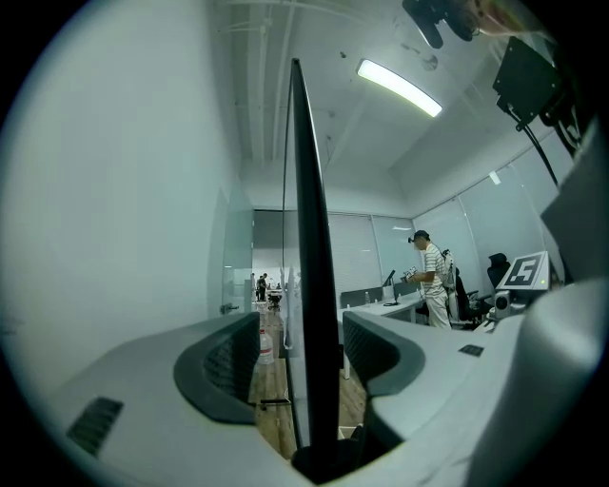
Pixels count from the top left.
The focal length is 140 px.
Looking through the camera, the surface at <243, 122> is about 1.60 m away.
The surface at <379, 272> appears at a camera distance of 2.20 m.
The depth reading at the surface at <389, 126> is 1.80 m.
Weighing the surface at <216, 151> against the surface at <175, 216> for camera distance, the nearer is the surface at <175, 216>.
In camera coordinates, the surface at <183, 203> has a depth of 0.75 m.
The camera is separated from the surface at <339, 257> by 2.14 m.
